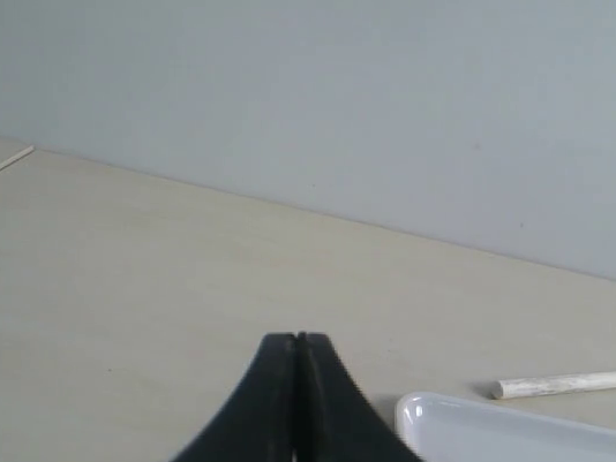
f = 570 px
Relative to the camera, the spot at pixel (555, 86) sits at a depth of 594 millimetres.
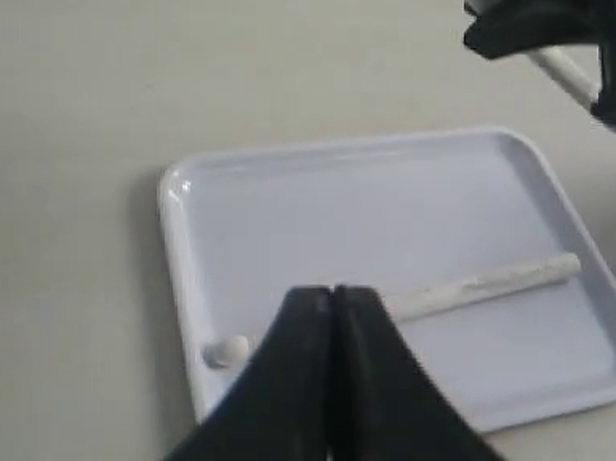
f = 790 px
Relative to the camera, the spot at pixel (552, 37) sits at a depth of 297 millimetres.
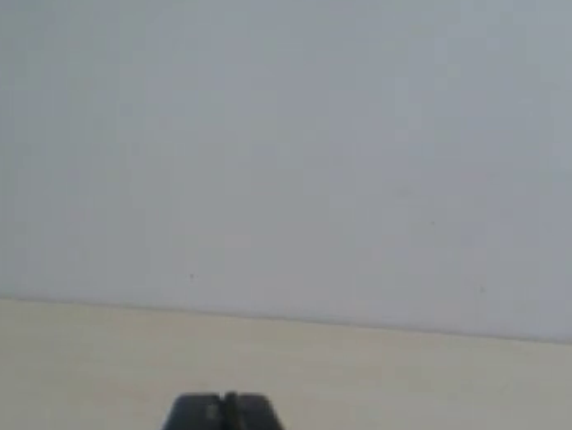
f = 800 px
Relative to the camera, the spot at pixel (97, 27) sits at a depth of 605 millimetres.
